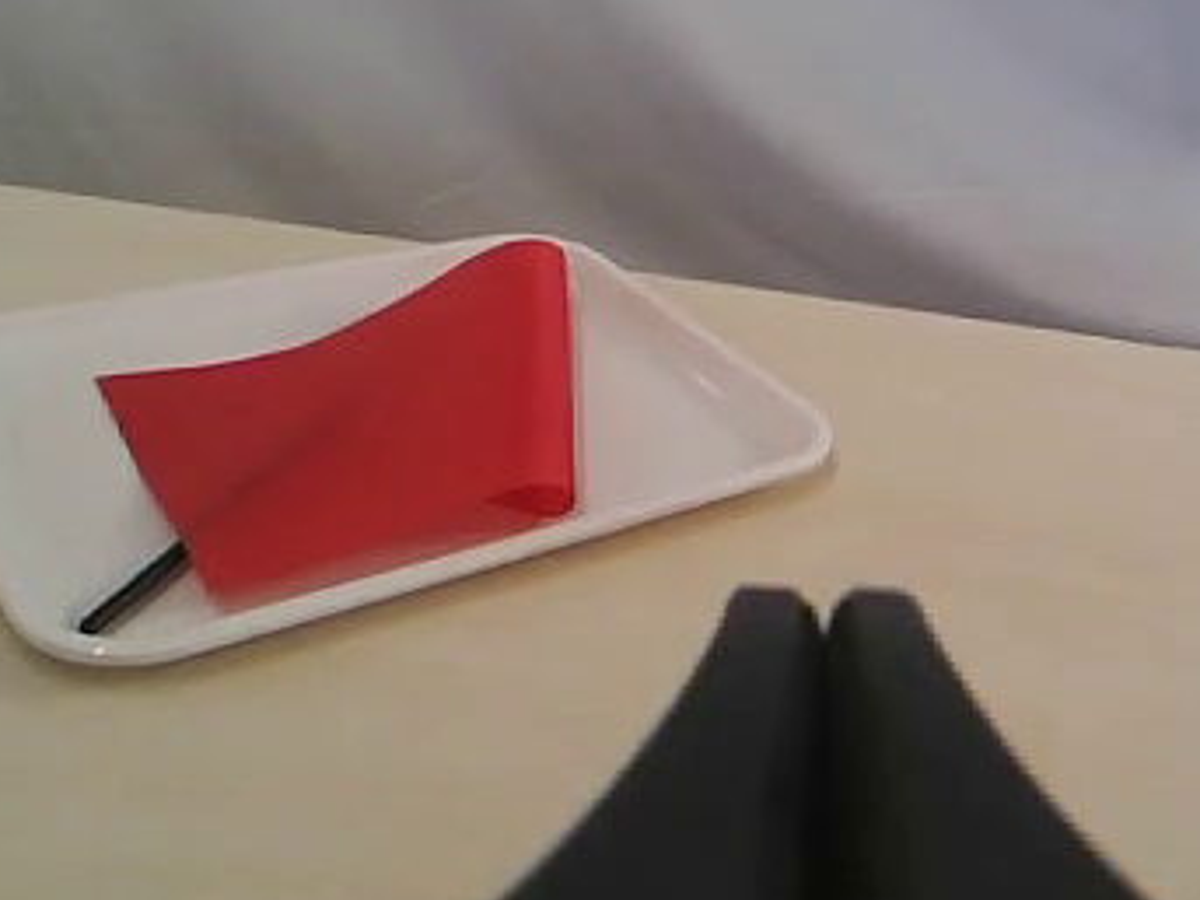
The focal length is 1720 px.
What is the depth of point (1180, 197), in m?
1.301
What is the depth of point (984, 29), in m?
1.236
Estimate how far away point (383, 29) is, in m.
1.234
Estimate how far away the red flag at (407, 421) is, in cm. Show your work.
Physical size: about 13.3 cm
Edges: (161, 503), (573, 367)
Size in pixels = sqrt((573 - 161)^2 + (503 - 367)^2) = 434 px
Distance = focal length * physical size / size in pixels = 1720 * 13.3 / 434 = 52.7 cm
